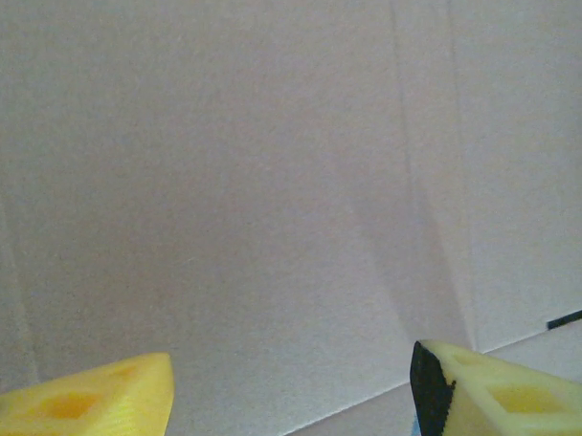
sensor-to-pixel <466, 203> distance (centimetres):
18.3
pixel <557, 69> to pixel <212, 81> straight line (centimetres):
19.6
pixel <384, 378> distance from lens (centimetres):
16.5
